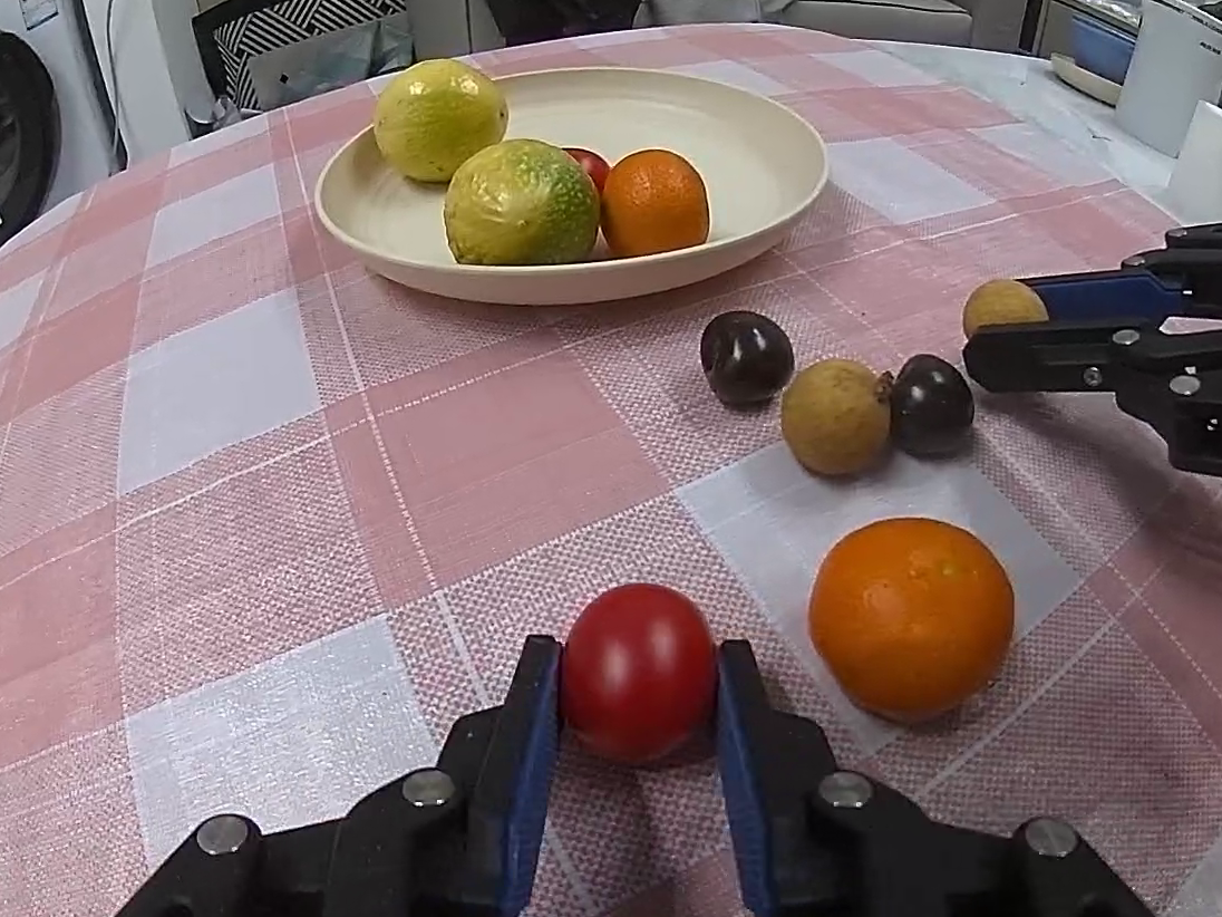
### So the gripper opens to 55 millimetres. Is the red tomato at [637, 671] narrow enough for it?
yes

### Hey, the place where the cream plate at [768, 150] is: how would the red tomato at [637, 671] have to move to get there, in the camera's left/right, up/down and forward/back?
right 56 millimetres; up 172 millimetres; forward 159 millimetres

